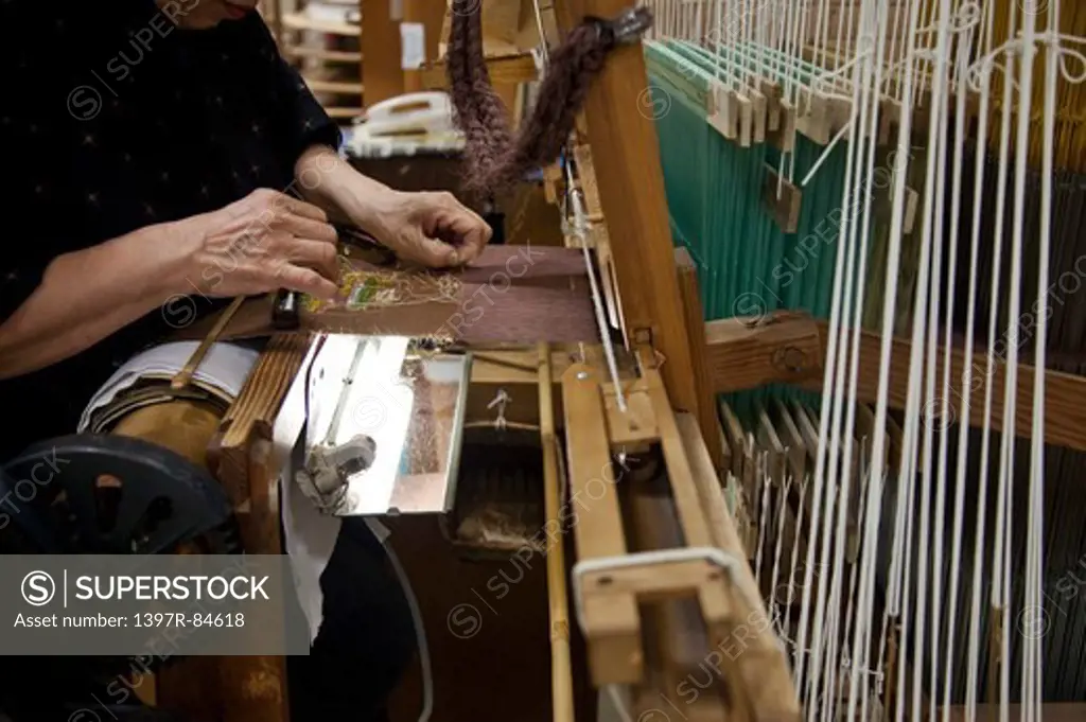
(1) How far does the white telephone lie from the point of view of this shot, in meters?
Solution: 2.76
